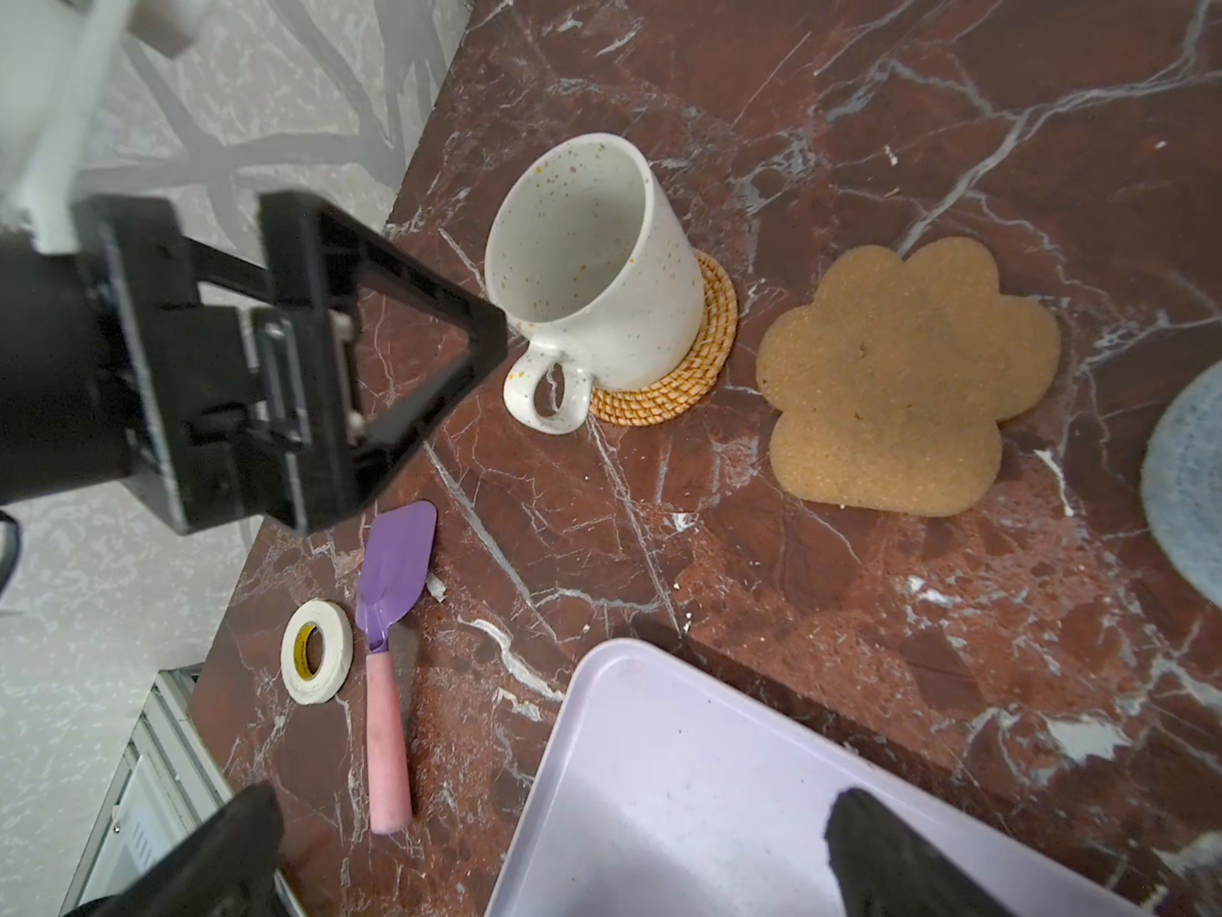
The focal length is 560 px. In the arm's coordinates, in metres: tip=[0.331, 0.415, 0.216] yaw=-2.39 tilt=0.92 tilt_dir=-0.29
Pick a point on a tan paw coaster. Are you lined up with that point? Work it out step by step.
Tan paw coaster: at (912, 356)
Where the gripper would land if it went straight down: (776, 724)
Offset right in the image ≈ 0.076 m
Offset up in the image ≈ 0.148 m
Image right, in the arm's axes = (cos(yaw), sin(yaw)) = (cos(-2.39), sin(-2.39)) = (-0.731, -0.683)
Image up, in the arm's axes = (-sin(yaw), cos(yaw)) = (0.683, -0.731)
Move = offset right × image right + offset up × image up = 0.076 × (-0.731, -0.683) + 0.148 × (0.683, -0.731) = (0.046, -0.160) m
New position = tip + move = (0.331, 0.415) + (0.046, -0.160) = (0.377, 0.255) m
Length of the move = √(0.046² + (-0.160)²) = 0.166 m
Lined up (within 0.02 m)? 0.166 ≥ 0.02, so no
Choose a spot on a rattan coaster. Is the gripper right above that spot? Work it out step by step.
Rattan coaster: at (640, 407)
Where the gripper would land if it went straight down: (776, 724)
Offset right in the image ≈ -0.057 m
Offset up in the image ≈ 0.159 m
Image right, in the arm's axes = (cos(yaw), sin(yaw)) = (cos(-2.39), sin(-2.39)) = (-0.731, -0.683)
Image up, in the arm's axes = (-sin(yaw), cos(yaw)) = (0.683, -0.731)
Move = offset right × image right + offset up × image up = -0.057 × (-0.731, -0.683) + 0.159 × (0.683, -0.731) = (0.150, -0.077) m
New position = tip + move = (0.331, 0.415) + (0.150, -0.077) = (0.481, 0.338) m
Length of the move = √(0.150² + (-0.077)²) = 0.169 m
Lined up (within 0.02 m)? 0.169 ≥ 0.02, so no
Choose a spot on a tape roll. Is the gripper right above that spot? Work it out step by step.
Tape roll: at (312, 687)
Where the gripper would land if it went straight down: (776, 724)
Offset right in the image ≈ -0.332 m
Offset up in the image ≈ 0.013 m
Image right, in the arm's axes = (cos(yaw), sin(yaw)) = (cos(-2.39), sin(-2.39)) = (-0.731, -0.683)
Image up, in the arm's axes = (-sin(yaw), cos(yaw)) = (0.683, -0.731)
Move = offset right × image right + offset up × image up = -0.332 × (-0.731, -0.683) + 0.013 × (0.683, -0.731) = (0.252, 0.217) m
New position = tip + move = (0.331, 0.415) + (0.252, 0.217) = (0.583, 0.632) m
Length of the move = √(0.252² + 0.217²) = 0.333 m
Lined up (within 0.02 m)? 0.333 ≥ 0.02, so no
